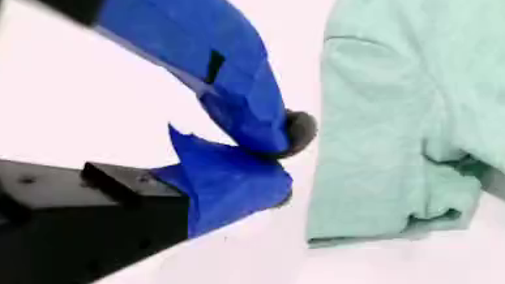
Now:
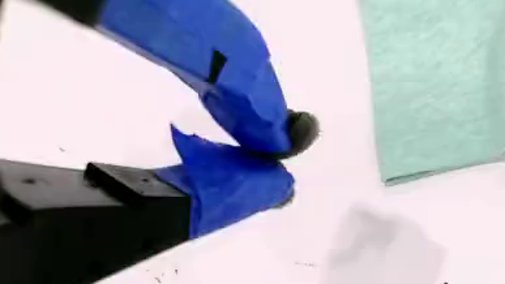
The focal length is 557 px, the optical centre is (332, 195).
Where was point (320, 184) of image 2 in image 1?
[257, 243]
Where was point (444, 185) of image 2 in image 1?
[355, 252]
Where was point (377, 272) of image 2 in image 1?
out of view
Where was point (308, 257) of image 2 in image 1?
out of view
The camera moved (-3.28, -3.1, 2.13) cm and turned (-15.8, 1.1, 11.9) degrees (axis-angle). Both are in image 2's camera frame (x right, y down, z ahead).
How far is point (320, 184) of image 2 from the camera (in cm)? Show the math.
Match in image 1: (257, 243)
Lens distortion: small
Corrected for the turn = (257, 243) rotated by (15.8, -1.1, -11.9) degrees = (241, 105)
Shift in x = 241 - 320 = -79 px
Pixels from centre = 241 - 332 = -91 px
Depth = (focal length * move right - pixels from centre * move ahead) / shift = (557 * (-3.28) - (-91) * 2.13) / (-79) = (-1826.96 - (-193.83)) / (-79) = -1633.13 / (-79) = 20.7 cm
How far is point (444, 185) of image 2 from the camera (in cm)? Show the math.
Match in image 1: (355, 252)
Lens distortion: too large to triangulate
Estimated depth: about 18.1 cm
